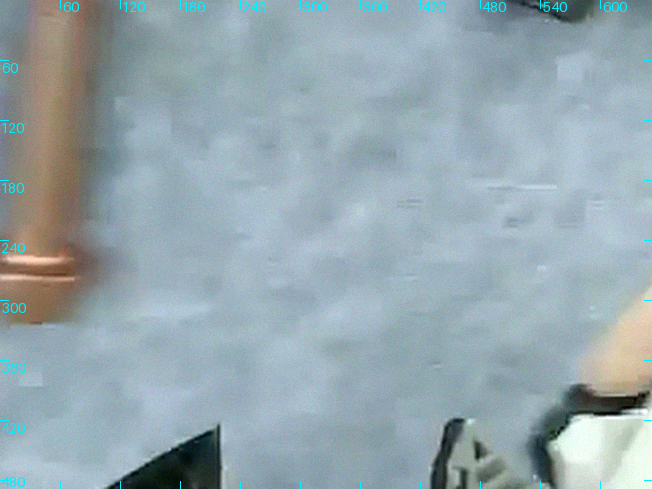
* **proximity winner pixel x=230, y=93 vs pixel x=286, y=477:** pixel x=230, y=93
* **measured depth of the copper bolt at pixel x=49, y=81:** 12.4 cm
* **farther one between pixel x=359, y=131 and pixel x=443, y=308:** pixel x=443, y=308
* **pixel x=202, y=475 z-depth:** 11.2 cm
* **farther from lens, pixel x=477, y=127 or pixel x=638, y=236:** pixel x=638, y=236
